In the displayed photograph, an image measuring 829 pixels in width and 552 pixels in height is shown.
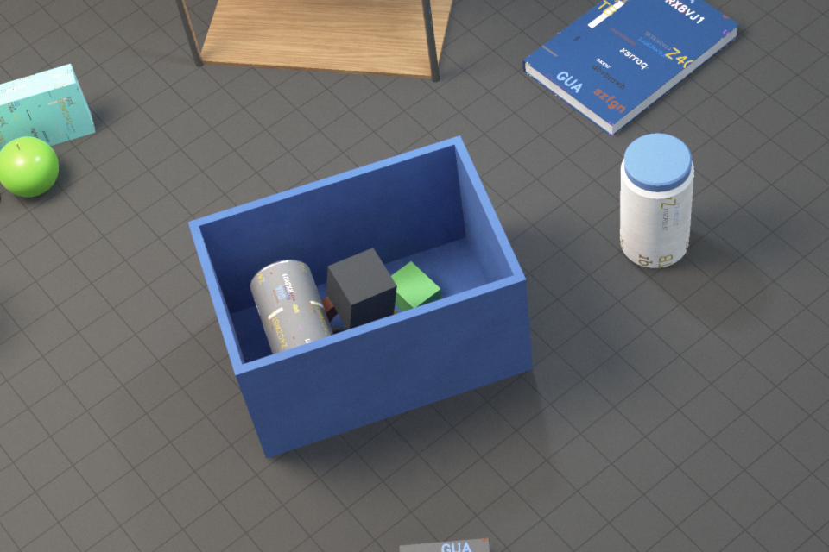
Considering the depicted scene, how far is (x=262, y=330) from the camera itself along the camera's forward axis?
176.9 cm

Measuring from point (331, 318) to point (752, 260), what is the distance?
471 mm

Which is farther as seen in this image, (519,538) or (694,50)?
(694,50)

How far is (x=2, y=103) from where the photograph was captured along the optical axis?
1.881 m

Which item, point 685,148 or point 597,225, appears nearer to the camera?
point 685,148

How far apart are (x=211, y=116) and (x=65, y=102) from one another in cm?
17.7

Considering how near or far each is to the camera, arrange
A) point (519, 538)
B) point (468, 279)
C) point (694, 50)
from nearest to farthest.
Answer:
point (519, 538) → point (468, 279) → point (694, 50)

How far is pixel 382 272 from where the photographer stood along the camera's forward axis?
163.2cm

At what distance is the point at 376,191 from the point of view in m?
1.699

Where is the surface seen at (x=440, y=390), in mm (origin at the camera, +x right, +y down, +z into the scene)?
(28, 121, 1683)

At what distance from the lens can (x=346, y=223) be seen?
1.725 meters

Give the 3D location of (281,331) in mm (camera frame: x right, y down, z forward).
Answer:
(-136, 57, 1627)

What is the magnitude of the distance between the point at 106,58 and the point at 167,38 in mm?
82

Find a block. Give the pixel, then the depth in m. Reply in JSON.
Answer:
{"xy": [414, 288], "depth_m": 1.740}

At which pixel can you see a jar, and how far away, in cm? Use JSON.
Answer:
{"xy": [655, 200], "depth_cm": 166.1}

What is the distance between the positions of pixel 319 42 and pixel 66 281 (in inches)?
17.52

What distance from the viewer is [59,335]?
179.6cm

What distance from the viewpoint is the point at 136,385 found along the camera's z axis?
1748 millimetres

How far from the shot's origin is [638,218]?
5.569ft
